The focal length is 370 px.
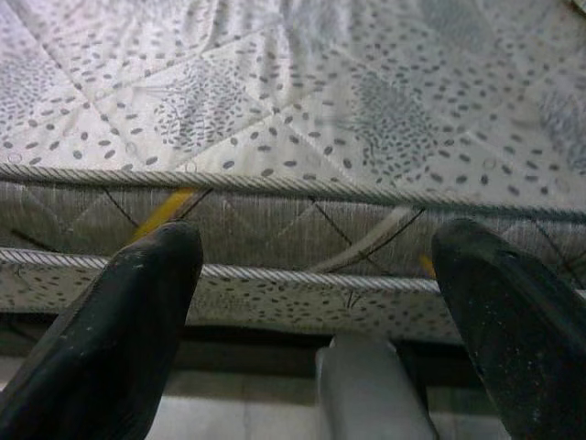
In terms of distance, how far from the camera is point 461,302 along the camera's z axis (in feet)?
0.271

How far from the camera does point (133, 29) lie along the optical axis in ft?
1.126

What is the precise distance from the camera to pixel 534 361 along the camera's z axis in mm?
61

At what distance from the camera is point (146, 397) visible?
67mm

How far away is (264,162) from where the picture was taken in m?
0.256

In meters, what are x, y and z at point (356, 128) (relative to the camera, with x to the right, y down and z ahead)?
(0.045, -0.069, 0.275)

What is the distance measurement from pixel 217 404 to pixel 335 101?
47.6 cm

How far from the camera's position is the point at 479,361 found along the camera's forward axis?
0.250 ft

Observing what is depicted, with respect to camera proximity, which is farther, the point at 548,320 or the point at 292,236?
the point at 292,236

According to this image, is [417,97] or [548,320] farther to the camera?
[417,97]

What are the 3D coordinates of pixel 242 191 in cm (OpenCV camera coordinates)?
(-3.6, -2.0, 24.7)

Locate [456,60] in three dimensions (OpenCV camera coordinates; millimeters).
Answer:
(144, -145, 331)

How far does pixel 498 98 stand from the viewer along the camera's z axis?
0.994 feet

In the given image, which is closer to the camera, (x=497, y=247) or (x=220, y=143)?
(x=497, y=247)

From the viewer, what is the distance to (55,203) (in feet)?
0.839

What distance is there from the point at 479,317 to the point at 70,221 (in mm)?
272

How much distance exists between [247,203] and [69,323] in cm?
19.2

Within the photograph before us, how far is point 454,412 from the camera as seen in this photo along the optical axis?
550mm

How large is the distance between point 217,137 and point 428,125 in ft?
0.521

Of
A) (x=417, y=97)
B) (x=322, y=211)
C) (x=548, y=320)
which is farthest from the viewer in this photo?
(x=417, y=97)

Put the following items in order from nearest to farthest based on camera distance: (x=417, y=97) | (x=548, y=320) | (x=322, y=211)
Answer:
(x=548, y=320) < (x=322, y=211) < (x=417, y=97)

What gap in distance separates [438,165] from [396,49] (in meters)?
0.141

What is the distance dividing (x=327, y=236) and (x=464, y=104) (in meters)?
0.160
